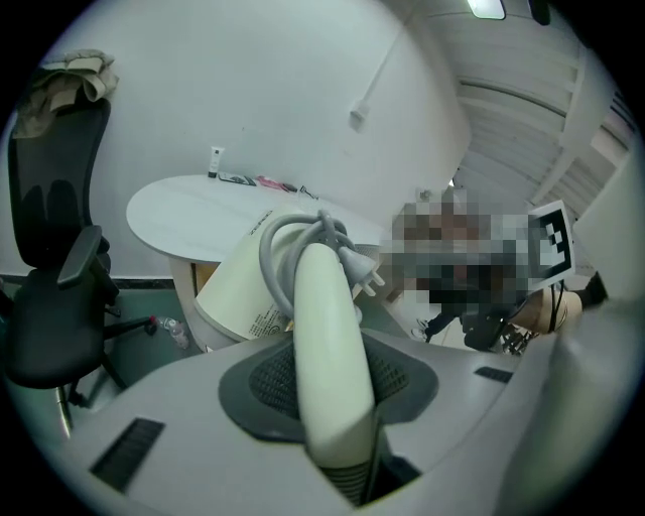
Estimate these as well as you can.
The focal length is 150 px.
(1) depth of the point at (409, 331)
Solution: I'd say 149.4 centimetres.
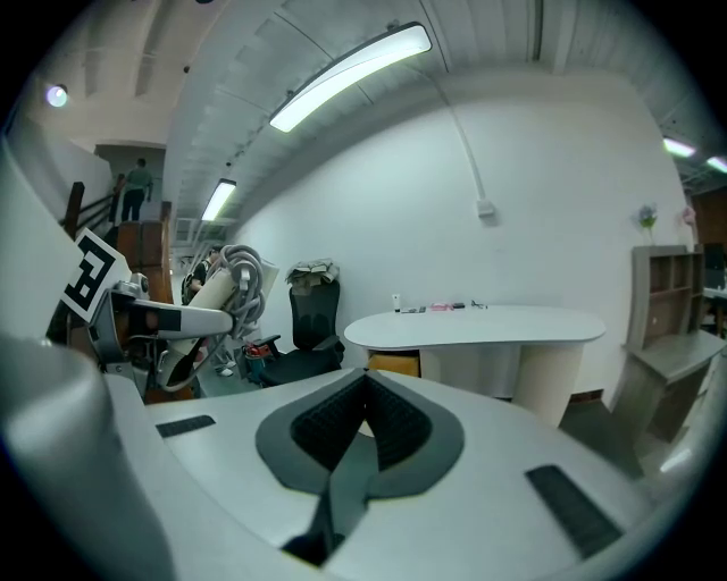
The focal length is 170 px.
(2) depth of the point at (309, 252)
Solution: I'd say 162.3 centimetres.
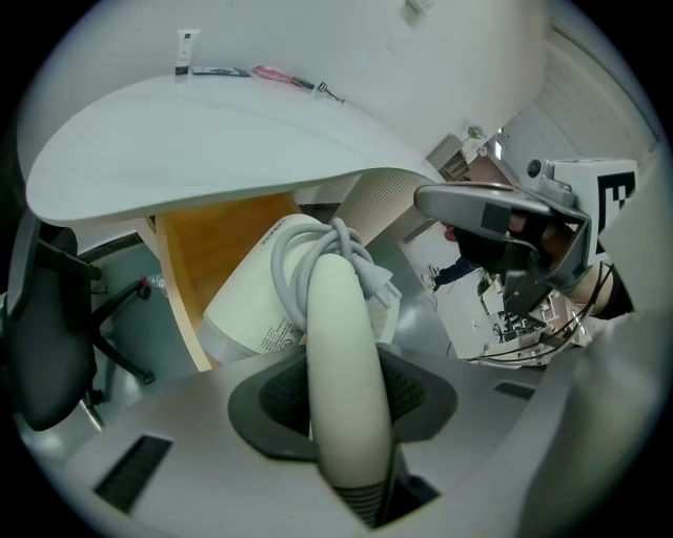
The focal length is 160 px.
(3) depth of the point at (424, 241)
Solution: I'd say 205.7 centimetres.
